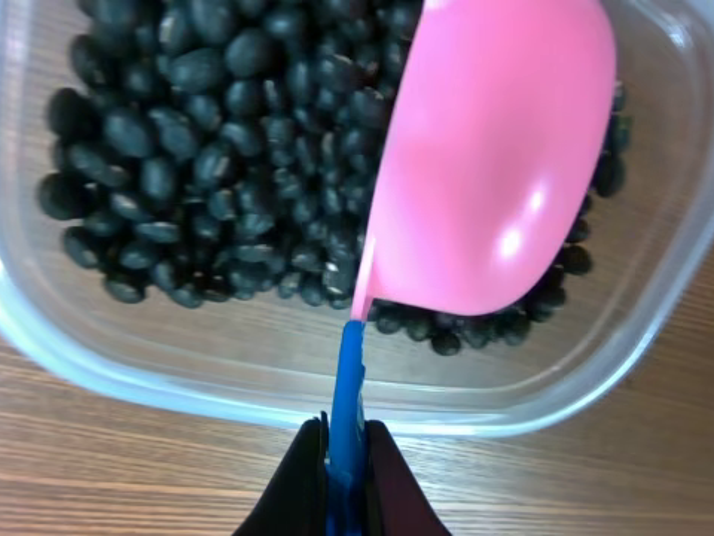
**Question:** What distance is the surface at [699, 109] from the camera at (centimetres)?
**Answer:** The surface at [699, 109] sits about 19.5 centimetres away.

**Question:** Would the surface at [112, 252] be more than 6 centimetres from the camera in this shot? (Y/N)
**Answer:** Y

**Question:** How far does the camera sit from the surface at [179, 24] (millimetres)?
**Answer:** Depth: 89 millimetres.

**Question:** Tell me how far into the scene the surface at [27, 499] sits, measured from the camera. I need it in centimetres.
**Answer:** Roughly 18.7 centimetres.

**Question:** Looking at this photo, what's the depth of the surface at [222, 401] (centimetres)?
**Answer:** Looks like 19.2 centimetres.

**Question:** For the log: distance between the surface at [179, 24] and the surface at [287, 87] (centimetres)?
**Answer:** Around 2.3 centimetres.

